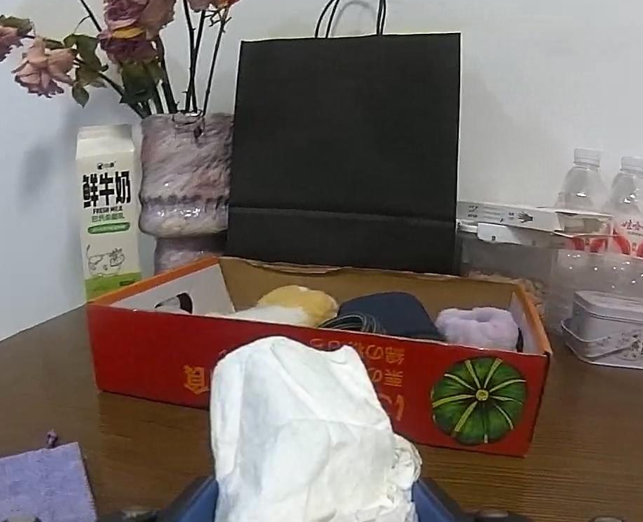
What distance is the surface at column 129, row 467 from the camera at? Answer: 11 inches
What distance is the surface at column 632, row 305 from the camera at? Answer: 19 inches
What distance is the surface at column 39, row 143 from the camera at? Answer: 31 inches
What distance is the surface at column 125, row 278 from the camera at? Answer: 24 inches
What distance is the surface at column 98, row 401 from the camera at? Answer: 14 inches
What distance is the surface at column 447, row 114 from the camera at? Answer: 20 inches
